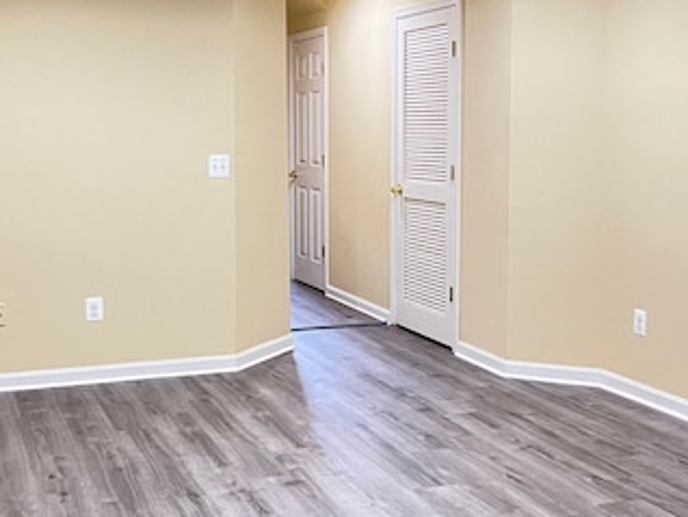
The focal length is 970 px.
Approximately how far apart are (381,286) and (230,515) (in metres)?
3.34

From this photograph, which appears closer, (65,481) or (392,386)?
(65,481)

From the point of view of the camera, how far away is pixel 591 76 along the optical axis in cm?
489

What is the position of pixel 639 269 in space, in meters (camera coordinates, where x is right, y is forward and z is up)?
(1.40, 4.75, -0.05)

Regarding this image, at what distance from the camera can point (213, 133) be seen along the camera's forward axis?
5.05 metres

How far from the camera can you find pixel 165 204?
4.99 m

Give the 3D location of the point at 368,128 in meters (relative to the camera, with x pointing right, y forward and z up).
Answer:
(0.17, 6.57, 0.89)

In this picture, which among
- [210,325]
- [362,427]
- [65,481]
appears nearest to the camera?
[65,481]

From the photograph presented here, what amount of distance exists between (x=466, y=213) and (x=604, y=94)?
1.01 meters

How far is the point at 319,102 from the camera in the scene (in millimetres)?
7332

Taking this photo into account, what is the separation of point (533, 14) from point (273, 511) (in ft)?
9.29

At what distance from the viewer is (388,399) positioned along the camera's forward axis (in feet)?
15.8

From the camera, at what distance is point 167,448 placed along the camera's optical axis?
4022 millimetres

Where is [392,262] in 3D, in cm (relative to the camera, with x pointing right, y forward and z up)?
(31, 636, -2)

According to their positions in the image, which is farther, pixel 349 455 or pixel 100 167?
pixel 100 167

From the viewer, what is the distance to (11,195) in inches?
185

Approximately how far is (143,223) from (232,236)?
1.59 feet

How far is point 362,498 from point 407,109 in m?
3.07

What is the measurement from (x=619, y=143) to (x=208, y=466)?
2.52 meters

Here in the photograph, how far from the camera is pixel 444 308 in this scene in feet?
19.0

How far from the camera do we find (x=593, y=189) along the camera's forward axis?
4.95m

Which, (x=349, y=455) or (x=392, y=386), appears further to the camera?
(x=392, y=386)

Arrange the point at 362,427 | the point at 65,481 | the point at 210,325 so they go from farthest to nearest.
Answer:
the point at 210,325 > the point at 362,427 > the point at 65,481
